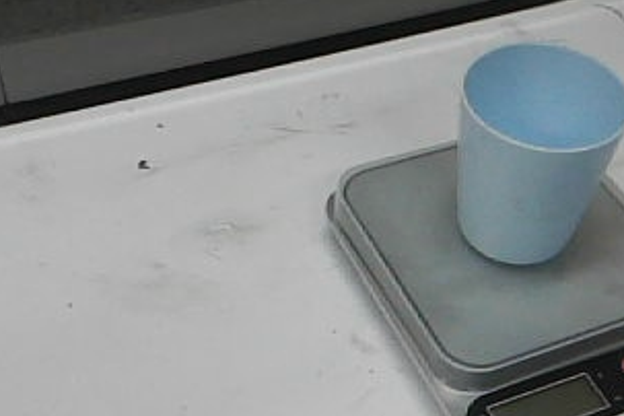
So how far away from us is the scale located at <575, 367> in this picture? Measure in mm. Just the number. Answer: 470
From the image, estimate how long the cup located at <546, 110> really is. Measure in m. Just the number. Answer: 0.100
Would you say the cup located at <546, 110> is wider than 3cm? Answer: Yep
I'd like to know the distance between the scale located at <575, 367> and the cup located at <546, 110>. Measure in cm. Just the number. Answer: 12.1
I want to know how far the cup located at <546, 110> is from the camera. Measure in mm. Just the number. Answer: 474
